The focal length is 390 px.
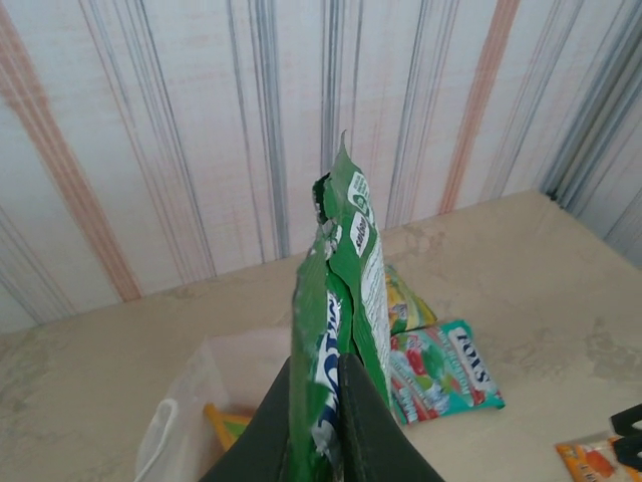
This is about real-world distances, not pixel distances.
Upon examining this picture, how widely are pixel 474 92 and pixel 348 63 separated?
0.24m

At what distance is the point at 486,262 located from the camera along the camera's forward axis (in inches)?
28.23

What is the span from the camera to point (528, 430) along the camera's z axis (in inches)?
20.01

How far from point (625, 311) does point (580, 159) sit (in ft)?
1.11

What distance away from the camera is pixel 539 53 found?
62.4cm

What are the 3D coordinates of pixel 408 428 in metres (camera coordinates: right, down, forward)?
(0.121, 0.249, 0.510)

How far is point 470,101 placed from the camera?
642mm

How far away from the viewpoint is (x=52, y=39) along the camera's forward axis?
39.0 cm

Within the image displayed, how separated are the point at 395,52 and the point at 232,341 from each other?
480 mm

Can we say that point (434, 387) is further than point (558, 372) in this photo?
No

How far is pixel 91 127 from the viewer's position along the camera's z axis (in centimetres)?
45.7

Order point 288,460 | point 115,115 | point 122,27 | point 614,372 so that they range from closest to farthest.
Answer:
point 288,460 < point 122,27 < point 115,115 < point 614,372

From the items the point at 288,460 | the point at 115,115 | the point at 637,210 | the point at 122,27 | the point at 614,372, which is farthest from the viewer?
the point at 637,210

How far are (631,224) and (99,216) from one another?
947mm

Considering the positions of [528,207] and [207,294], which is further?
[528,207]

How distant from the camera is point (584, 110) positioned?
2.473 feet

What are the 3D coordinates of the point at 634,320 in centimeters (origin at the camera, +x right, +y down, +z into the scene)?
(51.7, 13.4, 63.0)

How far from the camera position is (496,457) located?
48.6 cm

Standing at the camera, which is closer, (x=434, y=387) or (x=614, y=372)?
(x=434, y=387)

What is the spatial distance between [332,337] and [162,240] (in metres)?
0.56

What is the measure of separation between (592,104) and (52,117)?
89.1 centimetres

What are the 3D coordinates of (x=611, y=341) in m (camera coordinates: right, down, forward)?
(0.457, 0.161, 0.601)

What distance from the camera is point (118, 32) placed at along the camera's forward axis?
0.41m
